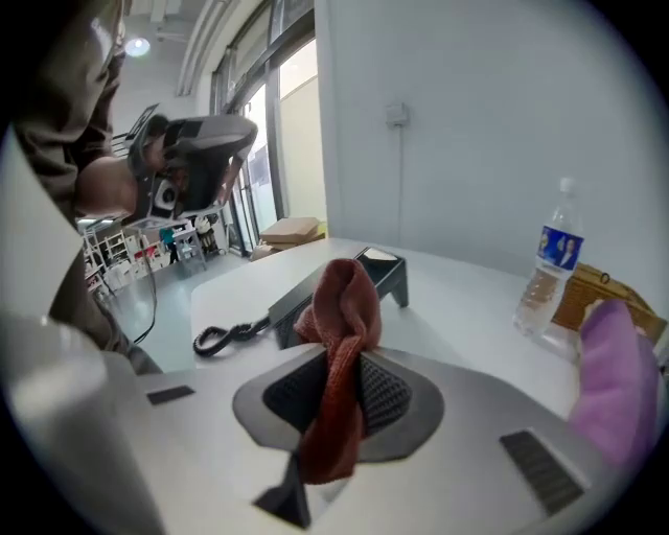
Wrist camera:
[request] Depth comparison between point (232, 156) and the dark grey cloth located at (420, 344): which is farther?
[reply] Can't see any dark grey cloth
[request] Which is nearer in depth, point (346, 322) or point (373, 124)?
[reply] Point (346, 322)
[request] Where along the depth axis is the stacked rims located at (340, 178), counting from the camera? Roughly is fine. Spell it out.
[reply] Not visible
